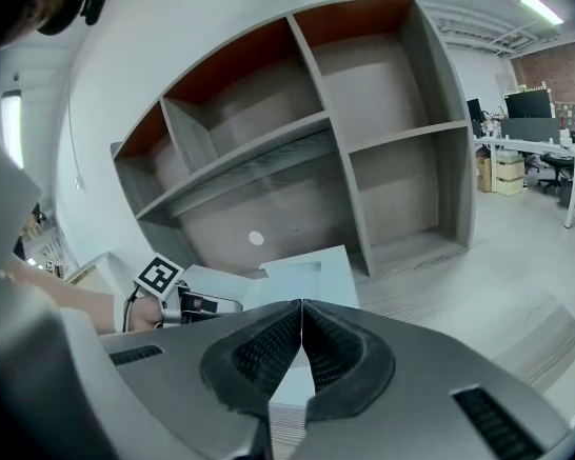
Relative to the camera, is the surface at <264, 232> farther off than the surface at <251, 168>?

yes

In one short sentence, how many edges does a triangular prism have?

A triangular prism has nine edges.

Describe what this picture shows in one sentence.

A wide-angle view past dark gripper fingers shows a grey shelving unit with open compartments, a hand holding a device with a square black-and-white marker on the left, and an office area with desks in the background on the right.

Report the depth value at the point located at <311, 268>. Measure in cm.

Depth: 38.4 centimeters.

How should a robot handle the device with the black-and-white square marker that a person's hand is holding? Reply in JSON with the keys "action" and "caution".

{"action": "leave it in the person's hand and keep clear of it", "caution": "avoid bumping the hand or covering the marker"}

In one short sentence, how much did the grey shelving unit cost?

The photo can't tell us what the shelving unit cost.

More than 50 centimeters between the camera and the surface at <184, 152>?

no

